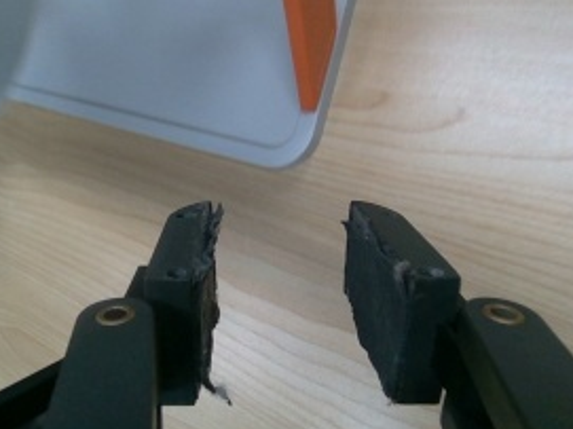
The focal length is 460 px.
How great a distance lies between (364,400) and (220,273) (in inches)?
3.83

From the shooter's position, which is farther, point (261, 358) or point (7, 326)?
point (7, 326)

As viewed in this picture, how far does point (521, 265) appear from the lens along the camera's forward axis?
0.196m

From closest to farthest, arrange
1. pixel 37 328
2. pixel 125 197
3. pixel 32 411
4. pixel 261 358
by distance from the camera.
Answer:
pixel 32 411
pixel 261 358
pixel 125 197
pixel 37 328

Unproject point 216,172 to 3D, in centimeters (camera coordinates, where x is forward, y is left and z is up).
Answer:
(25.0, 3.9, 2.3)

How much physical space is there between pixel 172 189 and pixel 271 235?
6.7 cm

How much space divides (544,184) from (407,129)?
58mm

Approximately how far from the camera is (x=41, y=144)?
0.303m

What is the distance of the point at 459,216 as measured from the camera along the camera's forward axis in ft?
0.672

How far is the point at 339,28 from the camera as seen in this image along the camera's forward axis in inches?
8.22

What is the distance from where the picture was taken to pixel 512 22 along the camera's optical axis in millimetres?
192

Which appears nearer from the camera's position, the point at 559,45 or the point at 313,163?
the point at 559,45

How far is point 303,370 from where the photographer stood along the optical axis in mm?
237

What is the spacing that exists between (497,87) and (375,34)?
2.27 inches

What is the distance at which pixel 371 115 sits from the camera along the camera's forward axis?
0.217m

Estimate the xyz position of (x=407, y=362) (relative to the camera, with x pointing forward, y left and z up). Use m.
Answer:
(0.079, -0.020, -0.025)

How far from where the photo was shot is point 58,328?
0.308 metres

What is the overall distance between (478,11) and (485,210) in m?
0.082

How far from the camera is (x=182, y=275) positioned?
0.074 m

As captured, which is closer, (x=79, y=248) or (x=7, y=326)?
(x=79, y=248)

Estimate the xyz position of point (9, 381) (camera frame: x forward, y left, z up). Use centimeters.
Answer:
(33.2, 21.2, -12.8)

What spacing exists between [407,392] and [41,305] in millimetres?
305

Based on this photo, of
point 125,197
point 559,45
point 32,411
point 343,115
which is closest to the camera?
point 32,411
